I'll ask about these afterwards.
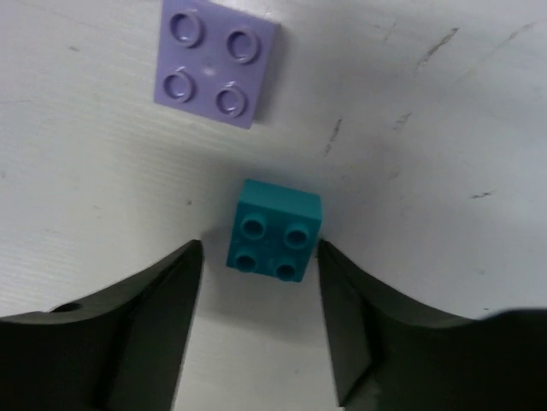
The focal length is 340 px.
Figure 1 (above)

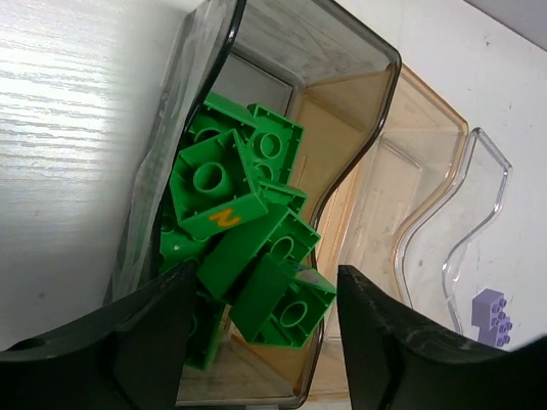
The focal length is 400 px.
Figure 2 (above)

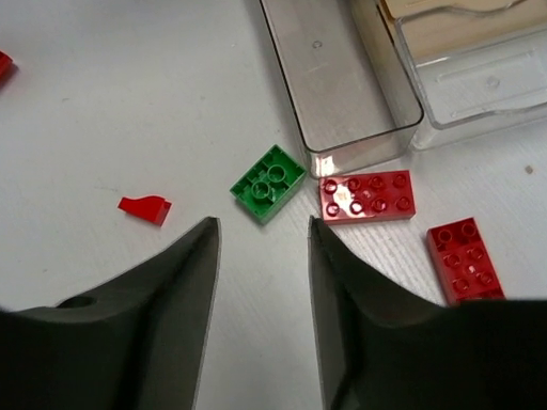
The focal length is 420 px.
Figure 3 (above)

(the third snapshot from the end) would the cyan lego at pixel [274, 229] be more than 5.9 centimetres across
No
